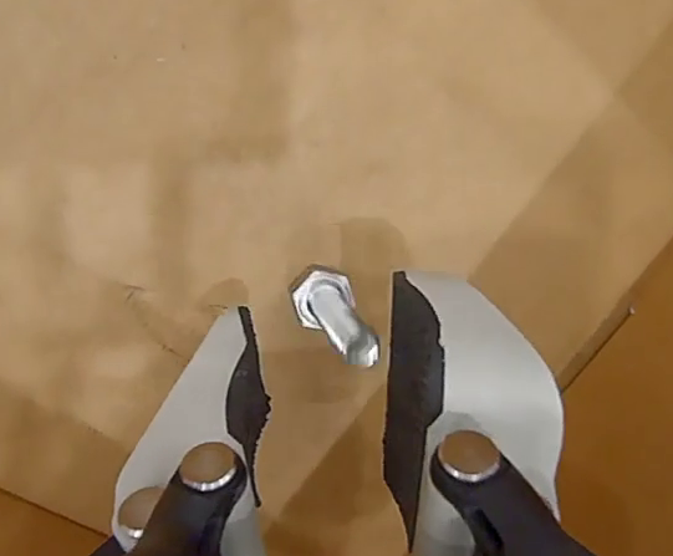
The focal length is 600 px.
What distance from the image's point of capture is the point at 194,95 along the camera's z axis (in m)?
0.13

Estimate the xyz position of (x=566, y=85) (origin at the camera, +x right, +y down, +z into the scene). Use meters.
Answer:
(0.052, -0.044, 0.137)

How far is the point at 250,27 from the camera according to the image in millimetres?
125

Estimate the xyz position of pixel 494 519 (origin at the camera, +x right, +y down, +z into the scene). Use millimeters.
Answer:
(20, 32, 75)

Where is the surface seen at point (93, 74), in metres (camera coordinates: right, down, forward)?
(-0.049, -0.040, 0.125)

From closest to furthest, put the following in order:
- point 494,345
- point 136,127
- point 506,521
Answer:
point 506,521
point 494,345
point 136,127

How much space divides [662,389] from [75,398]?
0.453 feet

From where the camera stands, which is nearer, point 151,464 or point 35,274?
point 151,464

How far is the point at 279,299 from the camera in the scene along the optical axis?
14.2 cm

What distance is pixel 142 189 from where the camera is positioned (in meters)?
0.13

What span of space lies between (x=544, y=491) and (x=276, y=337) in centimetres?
7.7

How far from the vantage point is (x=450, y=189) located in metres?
0.14

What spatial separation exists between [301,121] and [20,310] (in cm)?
7.4

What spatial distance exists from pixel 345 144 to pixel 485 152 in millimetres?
33

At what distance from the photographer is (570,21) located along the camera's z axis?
133mm

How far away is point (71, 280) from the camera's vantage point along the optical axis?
0.443 ft

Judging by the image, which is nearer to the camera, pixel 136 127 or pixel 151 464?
pixel 151 464

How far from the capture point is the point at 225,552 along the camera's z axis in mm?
80

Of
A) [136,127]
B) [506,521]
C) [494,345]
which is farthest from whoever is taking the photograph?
[136,127]

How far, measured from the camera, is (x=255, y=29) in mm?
126

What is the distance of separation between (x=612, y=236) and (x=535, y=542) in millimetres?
100

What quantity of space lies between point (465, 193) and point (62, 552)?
127mm
